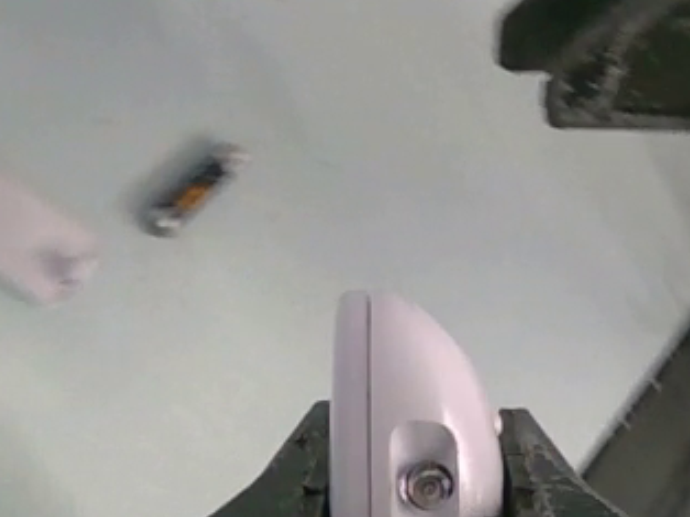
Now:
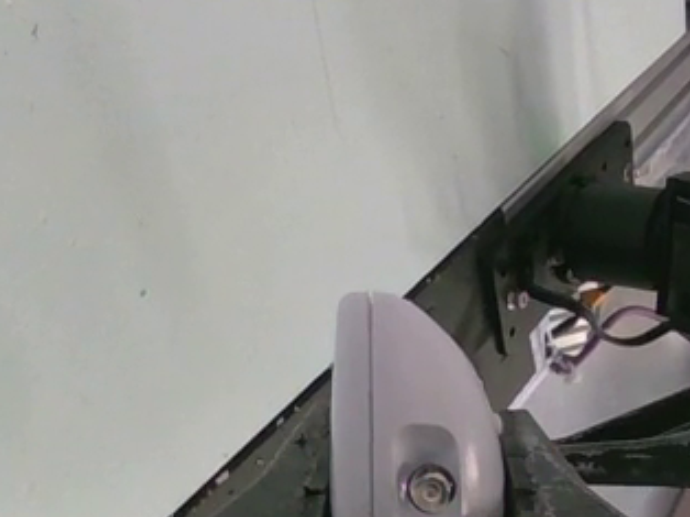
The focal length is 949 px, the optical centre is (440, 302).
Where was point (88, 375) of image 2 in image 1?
hidden
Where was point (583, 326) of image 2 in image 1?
out of view
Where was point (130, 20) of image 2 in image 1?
[346, 195]
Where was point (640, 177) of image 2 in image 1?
out of view
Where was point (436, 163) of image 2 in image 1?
[651, 256]
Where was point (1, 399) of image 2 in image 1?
out of view
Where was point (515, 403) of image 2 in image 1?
out of view
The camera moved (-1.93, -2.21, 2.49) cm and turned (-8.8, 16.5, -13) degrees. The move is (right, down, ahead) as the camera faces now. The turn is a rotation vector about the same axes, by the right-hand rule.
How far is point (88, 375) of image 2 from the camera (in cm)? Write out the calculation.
In image 1: hidden, so can't triangulate
Depth by eye ~ 31.3 cm
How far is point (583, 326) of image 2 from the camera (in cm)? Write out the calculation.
In image 1: out of view, so can't triangulate
Depth by eye ~ 64.7 cm
